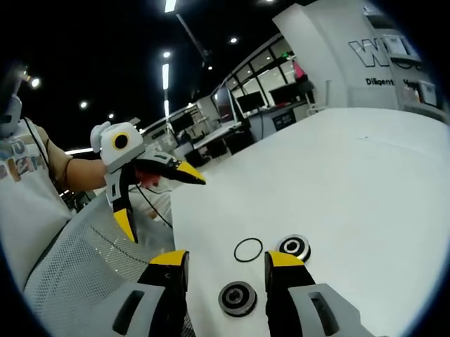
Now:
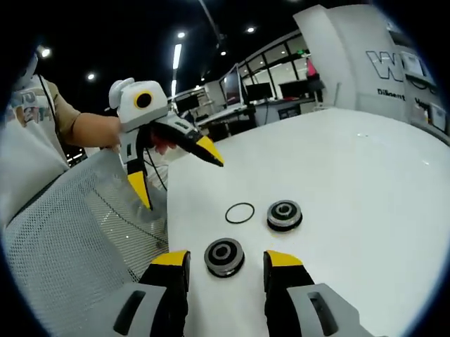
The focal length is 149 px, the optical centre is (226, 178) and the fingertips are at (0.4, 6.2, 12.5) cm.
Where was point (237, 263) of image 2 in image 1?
[250, 305]
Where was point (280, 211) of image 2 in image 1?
[288, 249]
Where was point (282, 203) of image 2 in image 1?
[289, 240]
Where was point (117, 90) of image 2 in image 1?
[96, 135]
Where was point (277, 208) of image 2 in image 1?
[285, 246]
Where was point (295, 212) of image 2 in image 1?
[303, 247]
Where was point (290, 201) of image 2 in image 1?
[297, 235]
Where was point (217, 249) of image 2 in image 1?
[230, 294]
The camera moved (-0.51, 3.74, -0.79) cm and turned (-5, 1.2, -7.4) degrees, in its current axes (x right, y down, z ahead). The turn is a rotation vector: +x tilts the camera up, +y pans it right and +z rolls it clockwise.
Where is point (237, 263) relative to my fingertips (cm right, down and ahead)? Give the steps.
Match in image 1: (250, 305)
Lens distortion: too large to triangulate
Depth by eye ≈ 12.7 cm
Right of the camera ≈ 1.1 cm
Down from the camera ≈ 8.3 cm
Offset = (right, down, depth) − fingertips = (1.1, 8.3, 12.7) − (0.4, 6.2, 12.5) = (0.7, 2.1, 0.2) cm
Would closing now pinch that exact spot? no
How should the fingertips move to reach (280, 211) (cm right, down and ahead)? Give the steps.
Match in image 1: (288, 249)
Lens distortion: too large to triangulate
Depth by eye ≈ 16.8 cm
Right of the camera ≈ 6.4 cm
Down from the camera ≈ 4.0 cm
Offset = (right, down, depth) − fingertips = (6.4, 4.0, 16.8) − (0.4, 6.2, 12.5) = (6.0, -2.2, 4.3) cm
Would closing now pinch that exact spot? no
